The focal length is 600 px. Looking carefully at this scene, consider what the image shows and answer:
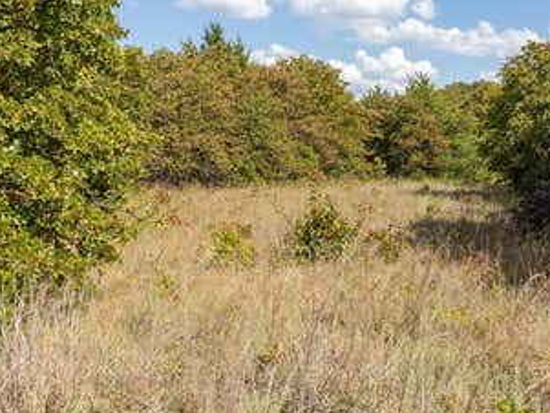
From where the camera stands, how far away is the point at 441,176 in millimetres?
30177

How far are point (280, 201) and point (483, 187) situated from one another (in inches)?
431

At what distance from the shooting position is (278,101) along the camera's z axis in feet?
84.4

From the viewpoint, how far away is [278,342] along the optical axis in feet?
13.7

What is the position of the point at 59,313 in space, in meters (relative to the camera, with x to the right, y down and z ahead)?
(-1.64, 0.82, 5.01)

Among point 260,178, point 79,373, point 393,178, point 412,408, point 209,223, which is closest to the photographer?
point 412,408

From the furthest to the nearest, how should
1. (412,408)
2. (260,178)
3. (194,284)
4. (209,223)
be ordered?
(260,178), (209,223), (194,284), (412,408)

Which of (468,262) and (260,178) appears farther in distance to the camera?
(260,178)

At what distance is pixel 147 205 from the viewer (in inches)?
338

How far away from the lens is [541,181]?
12.2 metres

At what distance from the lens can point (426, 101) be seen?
3234 centimetres

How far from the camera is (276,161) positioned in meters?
23.1

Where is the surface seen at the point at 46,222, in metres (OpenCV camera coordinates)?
(-1.91, 0.12, 5.46)

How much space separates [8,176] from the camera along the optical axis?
506 cm

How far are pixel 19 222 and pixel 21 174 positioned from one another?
0.45m

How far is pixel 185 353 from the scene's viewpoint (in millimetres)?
4325

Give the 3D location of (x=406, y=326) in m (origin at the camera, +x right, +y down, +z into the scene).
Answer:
(1.04, 0.94, 4.64)

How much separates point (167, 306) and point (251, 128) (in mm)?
17303

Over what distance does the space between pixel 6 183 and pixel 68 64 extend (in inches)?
44.5

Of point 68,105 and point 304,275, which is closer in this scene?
point 68,105

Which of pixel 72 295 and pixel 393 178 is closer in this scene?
pixel 72 295

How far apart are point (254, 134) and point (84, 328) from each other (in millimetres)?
18153

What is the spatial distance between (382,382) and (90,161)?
3479 mm
